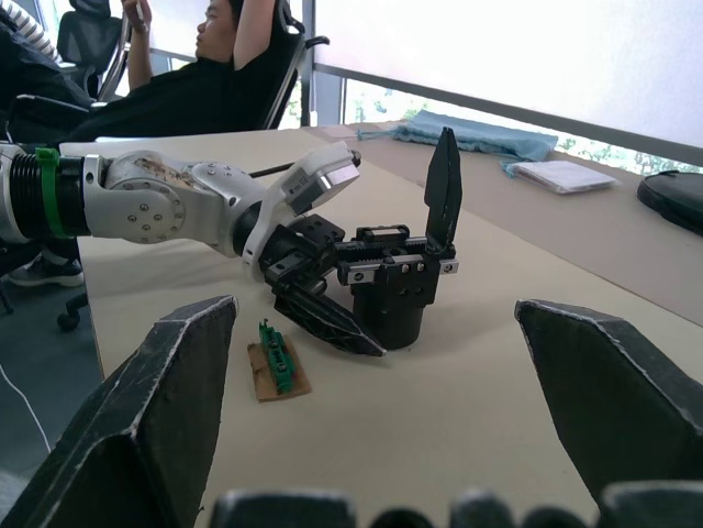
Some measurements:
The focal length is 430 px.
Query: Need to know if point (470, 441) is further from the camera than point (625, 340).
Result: Yes
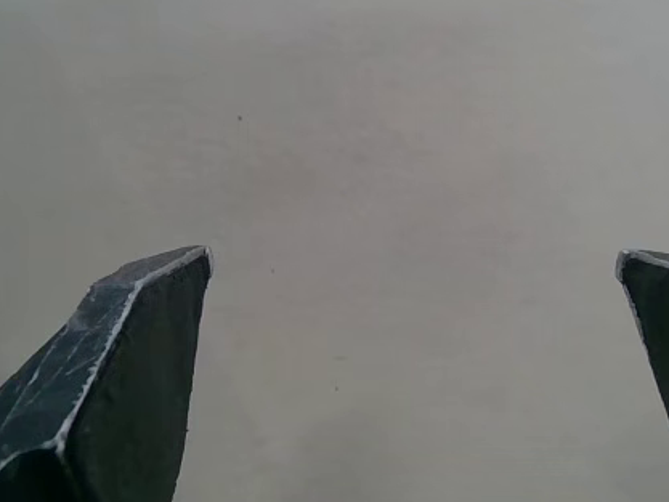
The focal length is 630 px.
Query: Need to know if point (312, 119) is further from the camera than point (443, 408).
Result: Yes
